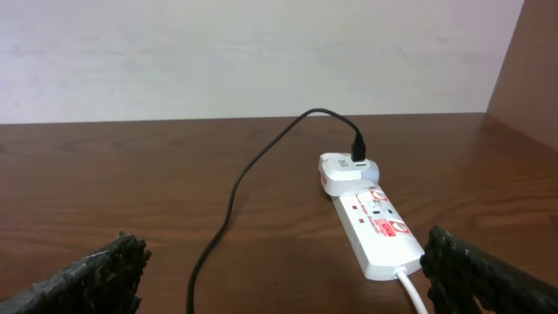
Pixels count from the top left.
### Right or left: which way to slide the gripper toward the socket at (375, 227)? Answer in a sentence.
To bring the tool in line with the socket at (375, 227), nudge it right.

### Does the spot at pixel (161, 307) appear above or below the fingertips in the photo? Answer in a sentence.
In the photo, the spot at pixel (161, 307) is below the fingertips.

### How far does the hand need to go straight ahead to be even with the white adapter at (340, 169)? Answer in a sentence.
Along the gripper's pointing direction, the white adapter at (340, 169) lies ahead of the fingertips by 23.7 centimetres.

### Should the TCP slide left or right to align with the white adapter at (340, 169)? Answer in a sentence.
The white adapter at (340, 169) lies to the gripper's right.

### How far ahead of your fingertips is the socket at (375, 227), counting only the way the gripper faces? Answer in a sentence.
Measured along the approach axis, the fingertips are short of the socket at (375, 227) by 17.2 centimetres.

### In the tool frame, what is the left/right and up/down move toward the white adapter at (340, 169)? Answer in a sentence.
To line the gripper up with the white adapter at (340, 169) in its own frame, it should move 7.7 centimetres to the right and 8.8 centimetres down.

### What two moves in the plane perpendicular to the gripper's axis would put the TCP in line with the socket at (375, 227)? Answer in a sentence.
The in-plane displacement from the gripper axis to the socket at (375, 227) amounts to 10.5 centimetres to the right and 12.4 centimetres down.

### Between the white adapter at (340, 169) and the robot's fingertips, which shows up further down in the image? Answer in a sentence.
In the image, the robot's fingertips appear further down.

